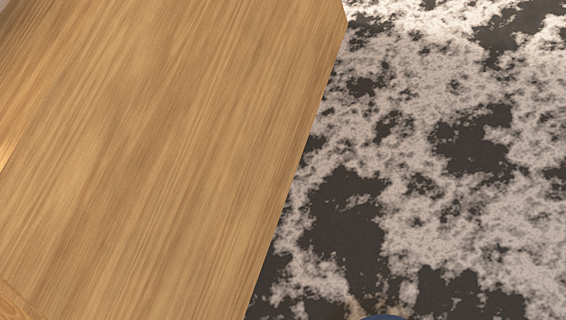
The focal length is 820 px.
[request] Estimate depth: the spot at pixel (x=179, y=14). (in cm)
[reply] 46.2
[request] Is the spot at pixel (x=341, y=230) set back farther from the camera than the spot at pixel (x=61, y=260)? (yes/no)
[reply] yes
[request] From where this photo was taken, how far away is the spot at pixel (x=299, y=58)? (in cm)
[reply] 62.8
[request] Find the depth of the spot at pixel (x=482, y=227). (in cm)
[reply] 56.7
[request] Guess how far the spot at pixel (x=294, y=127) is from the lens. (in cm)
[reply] 63.1
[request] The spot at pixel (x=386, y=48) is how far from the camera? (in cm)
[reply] 69.4
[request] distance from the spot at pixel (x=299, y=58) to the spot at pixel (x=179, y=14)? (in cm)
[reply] 18.1
